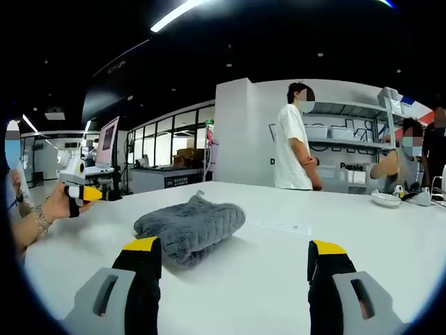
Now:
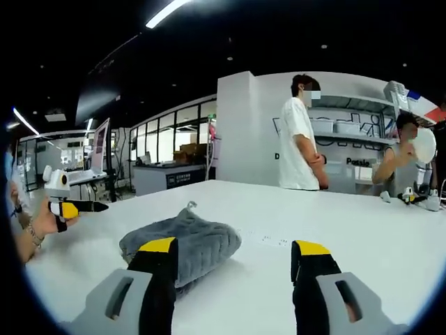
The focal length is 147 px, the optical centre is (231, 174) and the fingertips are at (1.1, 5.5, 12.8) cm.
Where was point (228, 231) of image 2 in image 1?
[236, 208]
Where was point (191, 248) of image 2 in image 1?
[205, 219]
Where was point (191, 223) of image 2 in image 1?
[202, 206]
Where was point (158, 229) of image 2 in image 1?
[173, 211]
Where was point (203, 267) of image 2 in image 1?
[217, 233]
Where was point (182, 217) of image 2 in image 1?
[193, 201]
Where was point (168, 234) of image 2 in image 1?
[184, 214]
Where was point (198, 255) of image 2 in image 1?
[213, 223]
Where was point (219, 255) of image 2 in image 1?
[229, 225]
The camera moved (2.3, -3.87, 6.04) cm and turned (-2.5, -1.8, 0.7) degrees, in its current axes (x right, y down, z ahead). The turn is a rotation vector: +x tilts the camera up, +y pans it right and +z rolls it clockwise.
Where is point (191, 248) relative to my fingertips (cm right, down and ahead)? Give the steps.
In image 1: (205, 219)
Lens distortion: too large to triangulate
Estimated depth ≈ 18.5 cm
Right of the camera ≈ -5.7 cm
Down from the camera ≈ 10.6 cm
Offset = (right, down, depth) - fingertips = (-5.7, 10.6, 18.5) - (1.1, 5.5, 12.8) = (-6.8, 5.1, 5.7) cm
If I closed now, would that point be between the fingertips? no
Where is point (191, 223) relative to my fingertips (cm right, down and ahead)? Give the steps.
In image 1: (202, 206)
Lens distortion: too large to triangulate
Estimated depth ≈ 27.3 cm
Right of the camera ≈ -7.8 cm
Down from the camera ≈ 9.8 cm
Offset = (right, down, depth) - fingertips = (-7.8, 9.8, 27.3) - (1.1, 5.5, 12.8) = (-8.9, 4.3, 14.5) cm
If I closed now, would that point be between the fingertips? no
